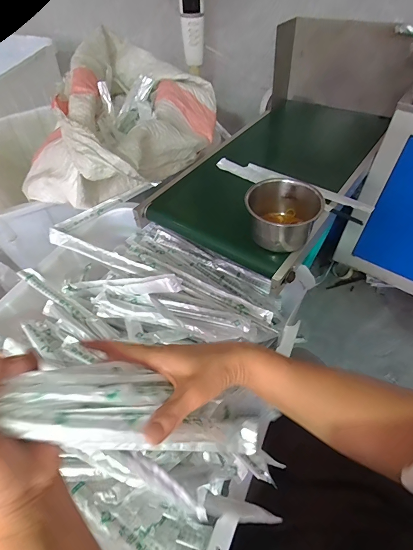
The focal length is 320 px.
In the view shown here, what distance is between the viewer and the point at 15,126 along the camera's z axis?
3.437 ft

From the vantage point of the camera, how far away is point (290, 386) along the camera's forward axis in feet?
0.94

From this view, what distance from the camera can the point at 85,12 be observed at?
4.729 feet

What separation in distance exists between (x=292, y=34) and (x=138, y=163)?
597mm

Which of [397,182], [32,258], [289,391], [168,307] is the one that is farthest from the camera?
[32,258]

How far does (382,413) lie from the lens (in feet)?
0.88

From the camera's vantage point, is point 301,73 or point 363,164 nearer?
point 363,164

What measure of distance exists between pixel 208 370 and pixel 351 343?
2.746ft

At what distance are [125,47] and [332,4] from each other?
0.71 m

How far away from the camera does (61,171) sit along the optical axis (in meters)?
0.69

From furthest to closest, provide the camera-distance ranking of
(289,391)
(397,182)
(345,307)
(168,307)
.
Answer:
(345,307)
(397,182)
(168,307)
(289,391)

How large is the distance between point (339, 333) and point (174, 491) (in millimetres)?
785

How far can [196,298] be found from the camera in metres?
0.62

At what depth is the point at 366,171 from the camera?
31.47 inches

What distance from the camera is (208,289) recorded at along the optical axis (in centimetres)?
63.0

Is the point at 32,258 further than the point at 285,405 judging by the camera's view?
Yes

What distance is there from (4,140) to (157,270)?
2.705 feet

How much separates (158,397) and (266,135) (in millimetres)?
928

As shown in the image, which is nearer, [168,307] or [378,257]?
[168,307]

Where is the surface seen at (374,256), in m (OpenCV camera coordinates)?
(0.501, -0.054, 0.951)

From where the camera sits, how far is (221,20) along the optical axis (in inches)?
47.89

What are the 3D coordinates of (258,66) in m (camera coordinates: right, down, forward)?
(0.210, -0.838, 1.280)

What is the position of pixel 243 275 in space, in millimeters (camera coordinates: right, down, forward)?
(79, 1, 684)
